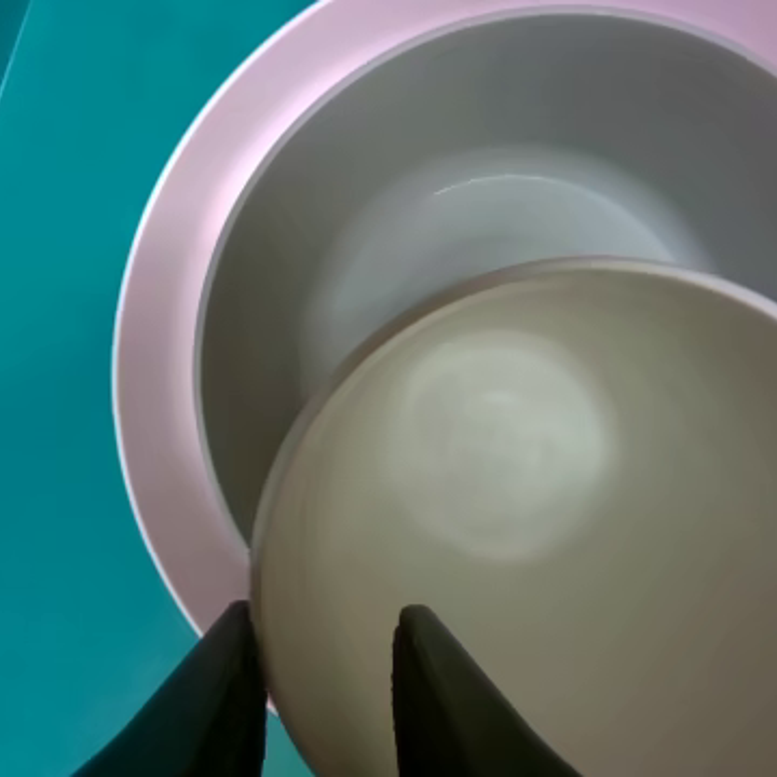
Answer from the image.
In the approach direction, what's the distance between the fingertips and the white bowl at (616, 519)? Round it. About 5 centimetres
Side of the white bowl at (616, 519) with respect to the end effector: left or right? Right
